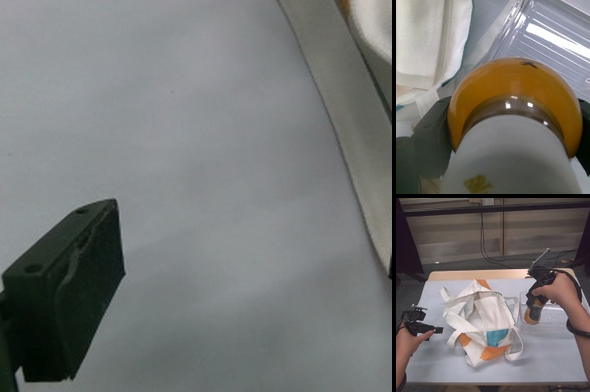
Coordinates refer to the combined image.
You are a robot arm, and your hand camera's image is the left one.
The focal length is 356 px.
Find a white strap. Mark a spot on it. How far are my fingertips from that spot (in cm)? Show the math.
Where the fingertips would meet: pixel (252, 219), depth: about 11.4 cm
White strap: pixel (356, 147), depth: about 16.2 cm
Forward = object depth - fingertip depth = 16.2 - 11.4 = 4.8 cm
Right of the fingertips: about 5.2 cm
Down from the fingertips: about -3.0 cm
Total distance = sqrt(forward^2 + right^2 + down^2) = sqrt(4.8^2 + 5.2^2 + (-3.0)^2) = 7.7 cm
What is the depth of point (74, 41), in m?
0.157
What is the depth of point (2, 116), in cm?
14.5
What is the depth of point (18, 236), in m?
0.136
